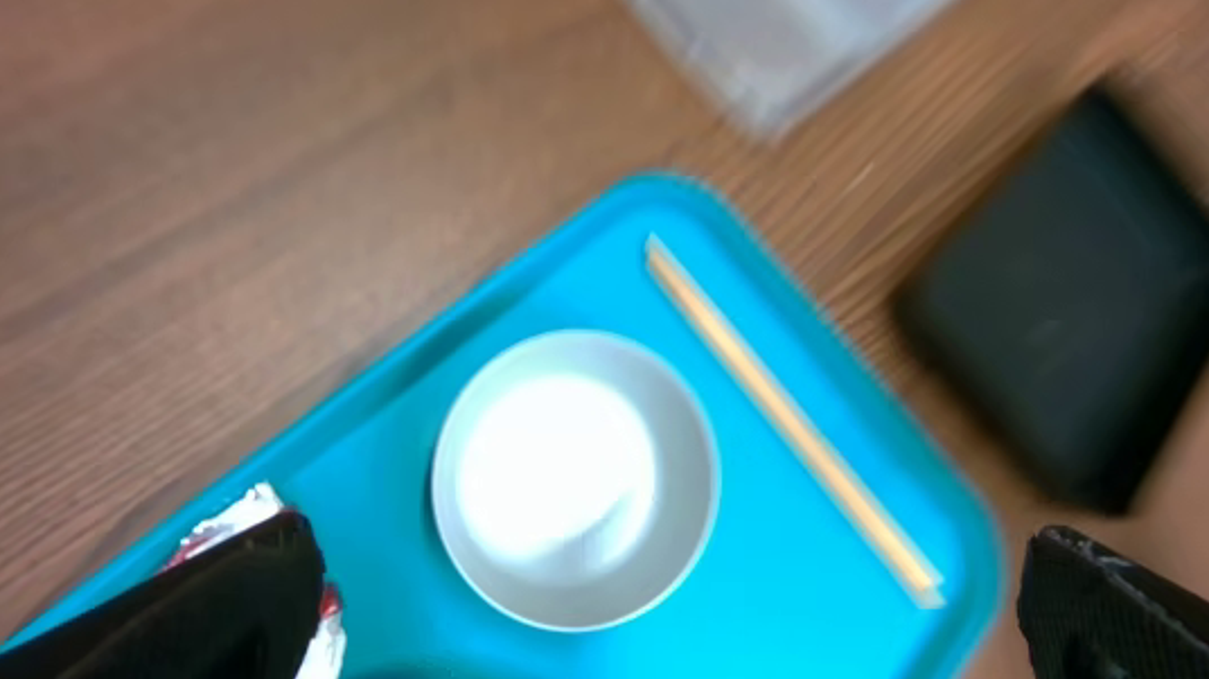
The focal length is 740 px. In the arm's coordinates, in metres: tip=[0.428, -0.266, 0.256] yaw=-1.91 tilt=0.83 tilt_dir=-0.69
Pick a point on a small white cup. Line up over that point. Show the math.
Small white cup: pixel (574, 465)
Going straight down, the gripper lands at: (472, 535)
Gap right in the image ≈ 0.044 m
Gap up in the image ≈ 0.031 m
Image right, in the arm's axes = (cos(yaw), sin(yaw)) = (cos(-1.91), sin(-1.91)) = (-0.333, -0.943)
Image up, in the arm's axes = (-sin(yaw), cos(yaw)) = (0.943, -0.333)
Move = gap right * image right + gap up * image up = 0.044 * (-0.333, -0.943) + 0.031 * (0.943, -0.333) = (0.015, -0.052) m
New position = tip + move = (0.428, -0.266) + (0.015, -0.052) = (0.443, -0.318) m
Length of the move = sqrt(0.015^2 + (-0.052)^2) = 0.054 m
Lined up before moving (within 0.02 m)? 0.054 >= 0.02, so no
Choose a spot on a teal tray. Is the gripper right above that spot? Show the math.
Teal tray: pixel (790, 621)
Going straight down, the gripper lands at: (472, 535)
Gap right in the image ≈ 0.162 m
Gap up in the image ≈ -0.041 m
Image right, in the arm's axes = (cos(yaw), sin(yaw)) = (cos(-1.91), sin(-1.91)) = (-0.333, -0.943)
Image up, in the arm's axes = (-sin(yaw), cos(yaw)) = (0.943, -0.333)
Move = gap right * image right + gap up * image up = 0.162 * (-0.333, -0.943) + (-0.041) * (0.943, -0.333) = (-0.093, -0.139) m
New position = tip + move = (0.428, -0.266) + (-0.093, -0.139) = (0.335, -0.405) m
Length of the move = sqrt((-0.093)^2 + (-0.139)^2) = 0.167 m
Lined up (within 0.02 m)? 0.167 >= 0.02, so no
